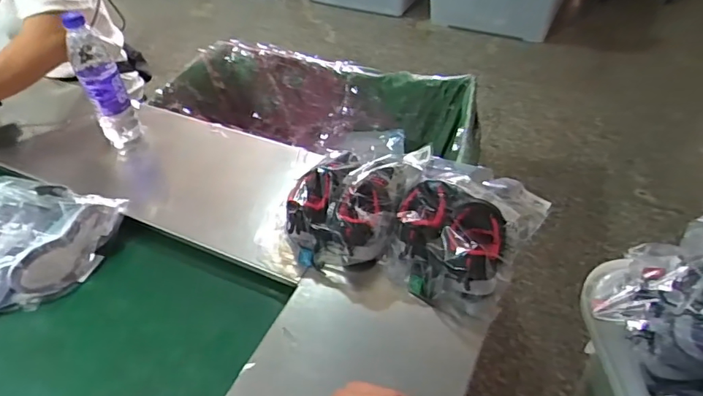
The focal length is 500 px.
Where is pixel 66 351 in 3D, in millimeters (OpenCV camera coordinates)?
(-376, 203, 660)

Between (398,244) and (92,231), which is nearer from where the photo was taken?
(398,244)

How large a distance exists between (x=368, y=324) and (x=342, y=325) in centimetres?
3.3

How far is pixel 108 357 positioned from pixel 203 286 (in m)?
0.15

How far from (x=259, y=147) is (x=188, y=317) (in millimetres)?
338

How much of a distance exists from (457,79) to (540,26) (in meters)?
1.41

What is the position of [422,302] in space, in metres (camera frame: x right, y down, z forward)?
(0.088, 0.130, 0.622)

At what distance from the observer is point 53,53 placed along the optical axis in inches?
37.06

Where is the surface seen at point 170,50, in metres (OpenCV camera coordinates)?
(-0.970, -0.794, 2.690)

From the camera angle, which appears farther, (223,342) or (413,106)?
(413,106)

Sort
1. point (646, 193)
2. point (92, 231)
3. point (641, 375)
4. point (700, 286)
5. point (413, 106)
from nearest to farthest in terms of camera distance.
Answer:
point (700, 286) < point (641, 375) < point (92, 231) < point (413, 106) < point (646, 193)

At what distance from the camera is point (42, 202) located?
0.73m

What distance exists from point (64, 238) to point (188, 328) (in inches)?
9.00

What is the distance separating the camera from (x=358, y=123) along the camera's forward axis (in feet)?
4.30

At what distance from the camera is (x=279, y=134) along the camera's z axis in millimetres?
1364

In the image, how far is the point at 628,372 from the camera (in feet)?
1.99

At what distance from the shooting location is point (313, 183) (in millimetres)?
700

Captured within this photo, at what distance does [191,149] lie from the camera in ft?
3.07

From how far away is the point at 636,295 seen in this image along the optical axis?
63.0cm

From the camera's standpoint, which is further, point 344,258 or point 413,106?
point 413,106

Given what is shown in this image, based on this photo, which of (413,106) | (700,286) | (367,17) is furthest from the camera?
(367,17)

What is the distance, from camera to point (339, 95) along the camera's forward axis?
1256 millimetres

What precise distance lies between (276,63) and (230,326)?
2.692ft
